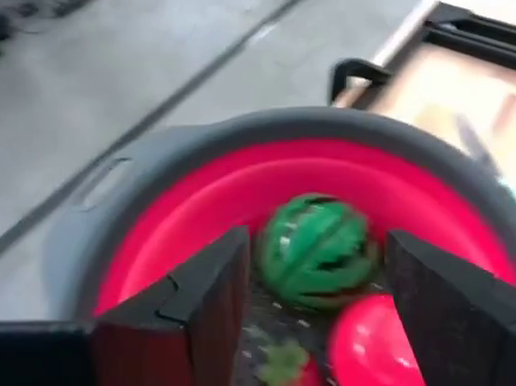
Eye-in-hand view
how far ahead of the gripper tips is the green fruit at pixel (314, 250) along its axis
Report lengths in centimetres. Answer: 6.0
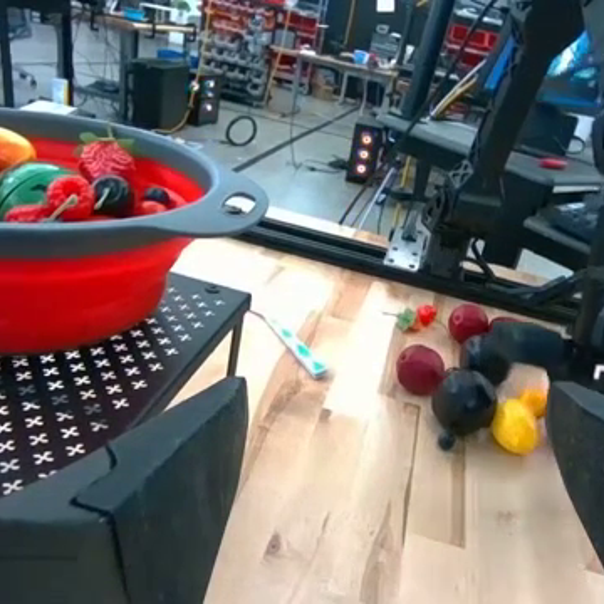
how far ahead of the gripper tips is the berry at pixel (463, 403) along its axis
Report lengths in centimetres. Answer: 32.3
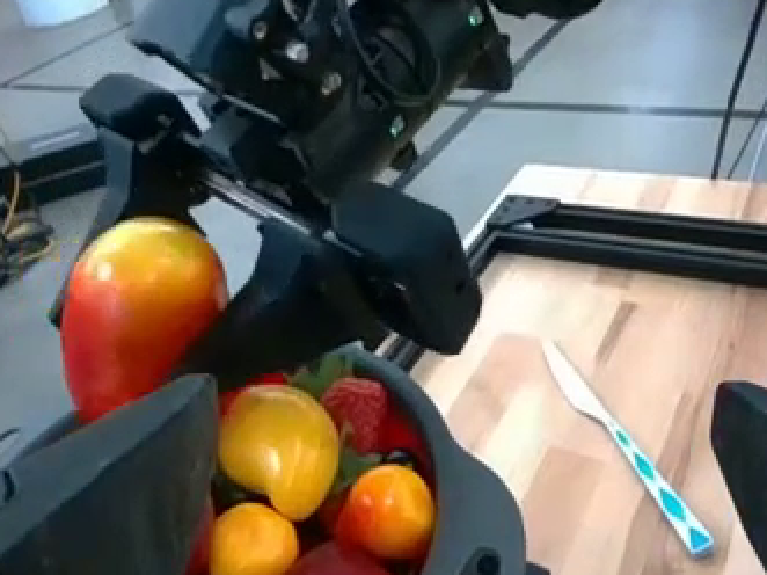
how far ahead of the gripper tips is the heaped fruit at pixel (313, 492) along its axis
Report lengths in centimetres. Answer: 12.0
